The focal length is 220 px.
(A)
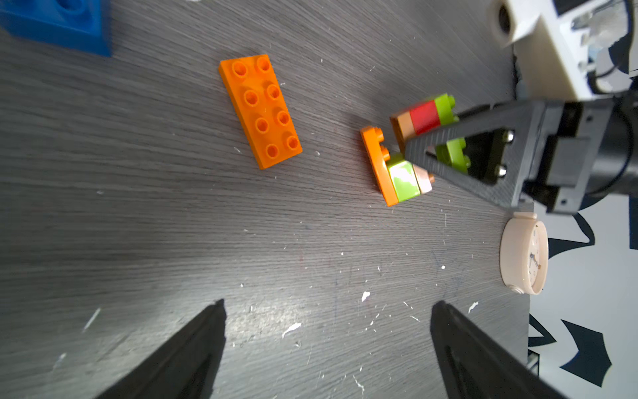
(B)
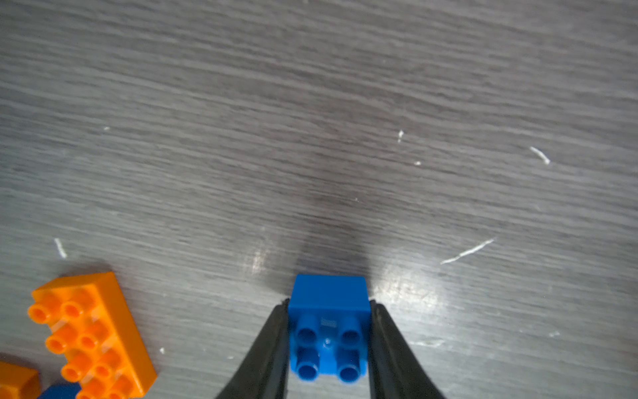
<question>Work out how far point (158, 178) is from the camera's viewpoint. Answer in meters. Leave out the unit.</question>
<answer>0.092</answer>
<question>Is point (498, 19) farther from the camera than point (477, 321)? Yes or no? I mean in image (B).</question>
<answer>No</answer>
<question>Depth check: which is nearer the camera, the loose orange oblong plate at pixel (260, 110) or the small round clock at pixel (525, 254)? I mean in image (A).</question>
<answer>loose orange oblong plate</answer>
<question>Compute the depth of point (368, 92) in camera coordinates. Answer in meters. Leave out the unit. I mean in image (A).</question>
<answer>0.212</answer>
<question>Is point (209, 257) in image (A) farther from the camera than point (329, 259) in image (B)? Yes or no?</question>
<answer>Yes</answer>
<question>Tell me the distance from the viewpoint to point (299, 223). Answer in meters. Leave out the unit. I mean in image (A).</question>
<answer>0.170</answer>
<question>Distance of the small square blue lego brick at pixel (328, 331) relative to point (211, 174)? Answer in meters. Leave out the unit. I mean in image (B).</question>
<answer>0.074</answer>
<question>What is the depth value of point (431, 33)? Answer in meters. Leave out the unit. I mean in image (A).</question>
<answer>0.272</answer>
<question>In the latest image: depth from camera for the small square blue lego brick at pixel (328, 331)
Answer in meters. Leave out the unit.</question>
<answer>0.083</answer>
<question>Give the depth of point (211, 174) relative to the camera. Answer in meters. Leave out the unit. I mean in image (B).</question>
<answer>0.091</answer>
